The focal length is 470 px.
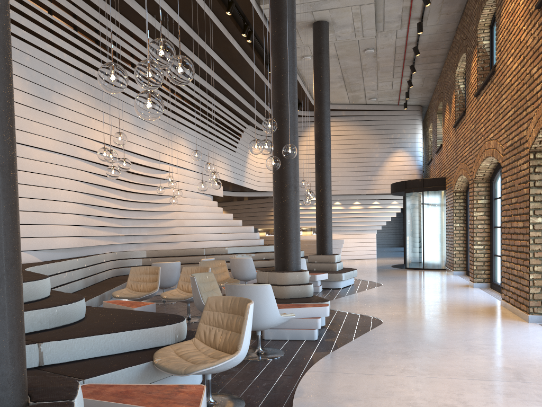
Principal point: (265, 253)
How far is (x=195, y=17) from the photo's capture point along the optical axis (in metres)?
9.76

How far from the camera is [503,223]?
7333mm

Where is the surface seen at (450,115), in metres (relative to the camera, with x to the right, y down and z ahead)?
(5.05, -3.78, 12.72)

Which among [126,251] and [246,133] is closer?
[126,251]

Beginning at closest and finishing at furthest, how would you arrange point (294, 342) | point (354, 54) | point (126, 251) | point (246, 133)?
point (294, 342)
point (126, 251)
point (354, 54)
point (246, 133)

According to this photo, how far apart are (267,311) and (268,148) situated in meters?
1.83

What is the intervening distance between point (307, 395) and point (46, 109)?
5702 millimetres

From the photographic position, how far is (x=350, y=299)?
8549 millimetres

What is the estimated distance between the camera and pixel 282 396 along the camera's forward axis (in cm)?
358

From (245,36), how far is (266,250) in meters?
5.19

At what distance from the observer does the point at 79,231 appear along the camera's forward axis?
765 centimetres

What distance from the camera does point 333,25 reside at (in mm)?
10823

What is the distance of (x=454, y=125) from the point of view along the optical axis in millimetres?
11764

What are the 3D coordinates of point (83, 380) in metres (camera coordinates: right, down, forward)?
(-1.14, 0.79, 2.91)

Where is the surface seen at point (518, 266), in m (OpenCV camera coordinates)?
(3.54, 0.18, 6.53)

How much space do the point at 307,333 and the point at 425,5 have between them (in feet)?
25.4

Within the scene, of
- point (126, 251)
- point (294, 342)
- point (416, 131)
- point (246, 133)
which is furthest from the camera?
point (416, 131)

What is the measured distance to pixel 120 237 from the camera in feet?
33.4

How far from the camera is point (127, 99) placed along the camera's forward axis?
8.93m

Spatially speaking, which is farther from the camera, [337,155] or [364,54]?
[337,155]

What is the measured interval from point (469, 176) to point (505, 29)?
3618mm

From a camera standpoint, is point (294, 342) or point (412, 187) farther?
point (412, 187)

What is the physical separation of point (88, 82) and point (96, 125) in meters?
0.69
